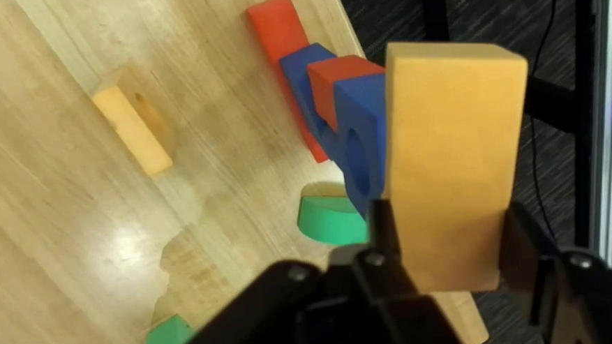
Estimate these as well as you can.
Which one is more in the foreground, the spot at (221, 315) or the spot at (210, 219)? spot at (221, 315)
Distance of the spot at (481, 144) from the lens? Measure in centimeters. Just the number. 15.4
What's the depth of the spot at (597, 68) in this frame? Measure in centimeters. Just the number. 67.2
